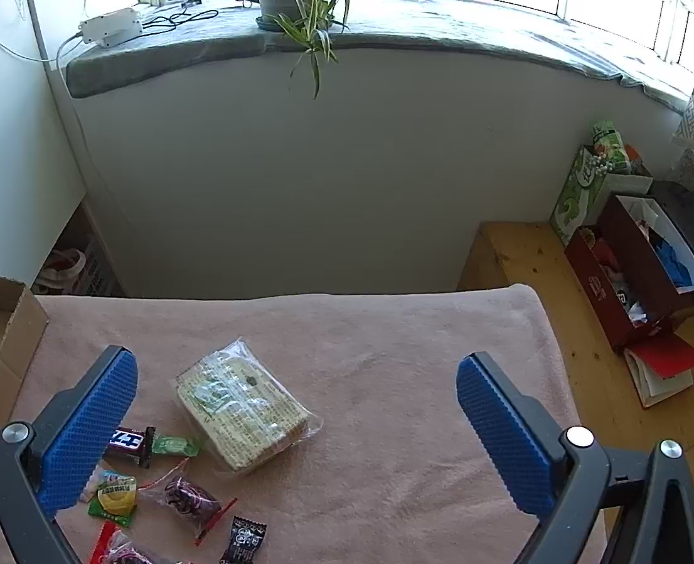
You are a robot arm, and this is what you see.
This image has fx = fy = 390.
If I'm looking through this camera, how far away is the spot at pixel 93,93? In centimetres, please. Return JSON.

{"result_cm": 54}

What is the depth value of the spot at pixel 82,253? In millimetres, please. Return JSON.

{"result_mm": 759}

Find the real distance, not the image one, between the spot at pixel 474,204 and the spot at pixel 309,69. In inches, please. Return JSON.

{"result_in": 17}

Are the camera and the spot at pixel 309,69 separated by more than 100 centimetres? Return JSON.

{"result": false}

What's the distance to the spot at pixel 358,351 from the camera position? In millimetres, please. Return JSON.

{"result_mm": 372}

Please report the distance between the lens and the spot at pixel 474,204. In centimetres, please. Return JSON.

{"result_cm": 80}

